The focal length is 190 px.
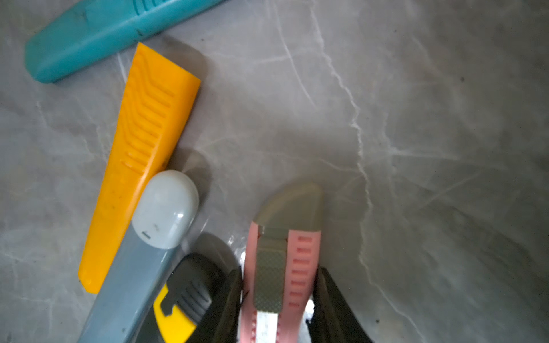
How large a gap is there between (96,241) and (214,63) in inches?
4.50

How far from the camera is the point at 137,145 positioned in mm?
95

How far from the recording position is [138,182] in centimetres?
9.8

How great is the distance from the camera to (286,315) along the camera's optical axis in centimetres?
8.5

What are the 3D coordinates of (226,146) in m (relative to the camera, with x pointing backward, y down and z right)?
(-0.103, -0.012, -0.025)

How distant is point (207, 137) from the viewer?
10.5cm

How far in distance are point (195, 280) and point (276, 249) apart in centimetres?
4.6

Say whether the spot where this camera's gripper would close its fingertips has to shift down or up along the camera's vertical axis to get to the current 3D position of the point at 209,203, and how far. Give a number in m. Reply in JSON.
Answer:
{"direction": "up", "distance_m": 0.034}

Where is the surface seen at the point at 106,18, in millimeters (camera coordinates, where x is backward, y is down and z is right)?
(-96, -71, -84)

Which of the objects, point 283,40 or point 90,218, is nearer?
point 283,40

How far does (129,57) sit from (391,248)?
0.554 feet

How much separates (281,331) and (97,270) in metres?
0.111

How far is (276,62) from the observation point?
3.78 inches

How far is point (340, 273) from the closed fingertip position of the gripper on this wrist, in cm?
3.3

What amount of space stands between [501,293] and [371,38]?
0.122m

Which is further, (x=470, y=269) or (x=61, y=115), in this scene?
(x=61, y=115)

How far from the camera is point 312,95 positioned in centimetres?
9.4

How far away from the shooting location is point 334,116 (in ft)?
0.306

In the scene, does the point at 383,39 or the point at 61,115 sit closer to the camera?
the point at 383,39

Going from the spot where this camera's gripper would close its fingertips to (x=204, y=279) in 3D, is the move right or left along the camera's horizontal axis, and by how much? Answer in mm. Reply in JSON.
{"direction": "left", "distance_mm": 34}

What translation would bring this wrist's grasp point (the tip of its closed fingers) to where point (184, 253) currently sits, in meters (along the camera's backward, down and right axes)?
(-0.016, -0.006, -0.052)

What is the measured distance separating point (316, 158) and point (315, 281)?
0.173 feet

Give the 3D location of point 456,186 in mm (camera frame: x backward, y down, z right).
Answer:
(-86, 6, 82)

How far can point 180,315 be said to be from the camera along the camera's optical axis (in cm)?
9.4

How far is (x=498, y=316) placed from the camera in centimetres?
8.7
